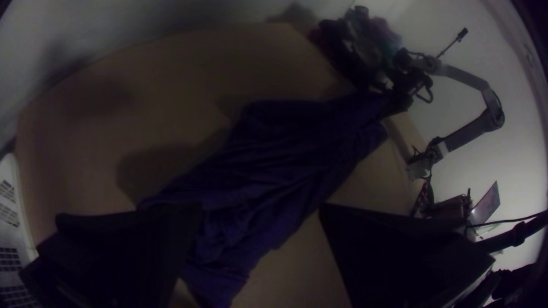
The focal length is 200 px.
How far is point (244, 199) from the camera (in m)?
0.247
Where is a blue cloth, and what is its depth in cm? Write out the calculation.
Pixel: (299, 142)
Edges: (228, 140), (308, 215)
Span in the image = √((308 − 228)² + (215 − 140)²) = 110 px
Actual span ≈ 18.3 cm
Depth = focal length × actual span / span in the image = 200 × 18.3 / 110 = 33.3 cm
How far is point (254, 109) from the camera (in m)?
0.344
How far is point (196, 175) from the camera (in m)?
0.250
